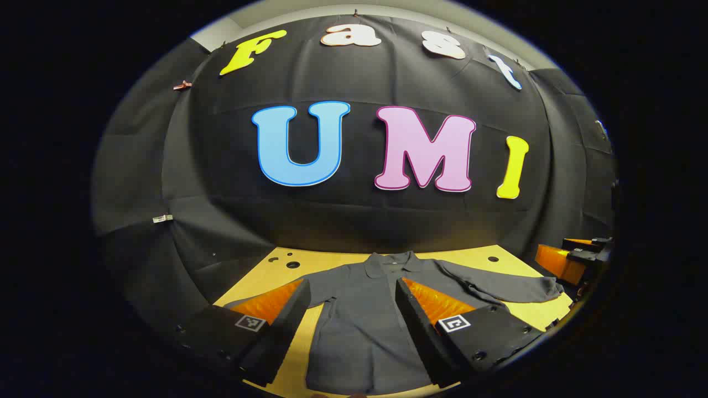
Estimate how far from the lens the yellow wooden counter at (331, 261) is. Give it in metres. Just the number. 0.628
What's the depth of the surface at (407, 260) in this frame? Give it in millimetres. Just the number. 598
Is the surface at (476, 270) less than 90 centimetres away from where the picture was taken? Yes.
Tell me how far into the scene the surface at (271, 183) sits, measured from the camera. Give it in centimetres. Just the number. 56.8
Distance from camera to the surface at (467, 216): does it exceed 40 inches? No.
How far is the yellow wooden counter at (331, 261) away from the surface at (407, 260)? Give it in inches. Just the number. 11.2
